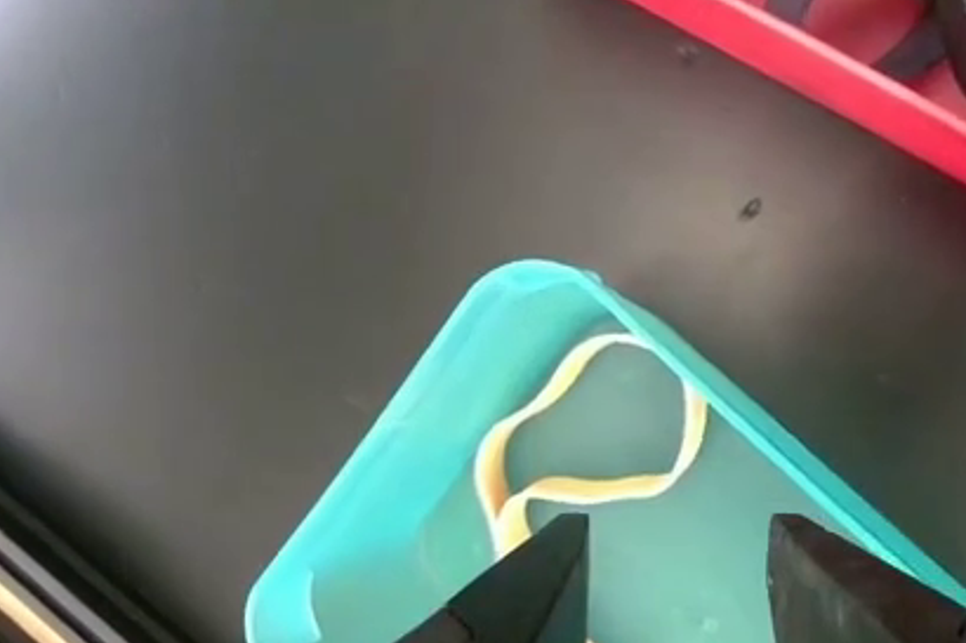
(1) left/right + up/down from the gripper axis to the teal basket near (x=392, y=552)
Solution: left: 2.7 inches, then down: 2.5 inches
(2) Distance of the teal basket near (x=392, y=552) from the lens?
Solution: 9.1 inches
